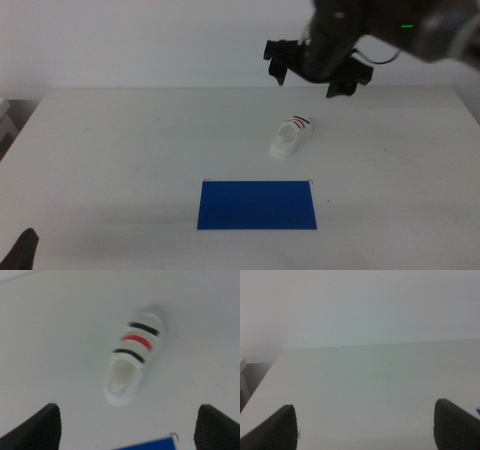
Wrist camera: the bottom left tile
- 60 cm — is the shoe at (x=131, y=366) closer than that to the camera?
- Yes.
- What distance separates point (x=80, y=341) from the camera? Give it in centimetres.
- Approx. 32.3 cm.
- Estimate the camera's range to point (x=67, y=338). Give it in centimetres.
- Approx. 32.8 cm.
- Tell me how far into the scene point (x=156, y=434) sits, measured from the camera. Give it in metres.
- Approx. 0.290 m.
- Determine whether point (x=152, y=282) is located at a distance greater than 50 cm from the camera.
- No.
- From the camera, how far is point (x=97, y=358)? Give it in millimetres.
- Approx. 314 mm.
